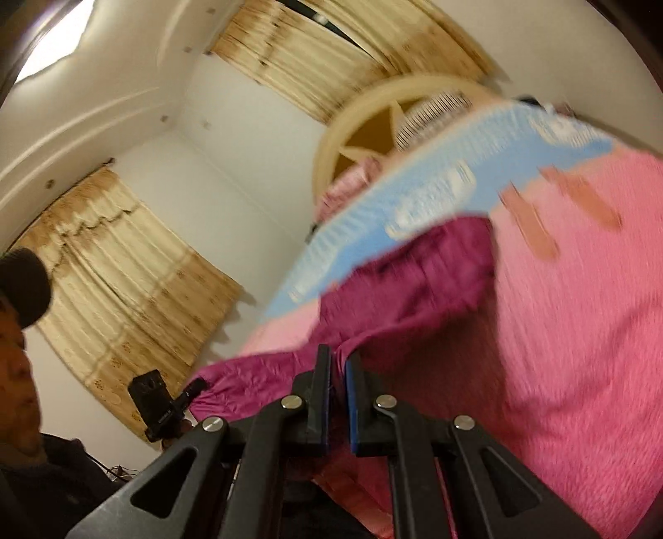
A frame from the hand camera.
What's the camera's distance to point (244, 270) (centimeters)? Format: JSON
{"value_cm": 226.8}

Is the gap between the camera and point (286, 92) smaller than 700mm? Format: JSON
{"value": false}

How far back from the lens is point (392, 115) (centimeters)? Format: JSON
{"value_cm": 158.3}

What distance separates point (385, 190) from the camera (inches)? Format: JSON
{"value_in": 44.7}

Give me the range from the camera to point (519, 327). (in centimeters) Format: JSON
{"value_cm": 22.8}

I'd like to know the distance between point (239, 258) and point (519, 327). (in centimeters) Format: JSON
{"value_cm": 233.5}

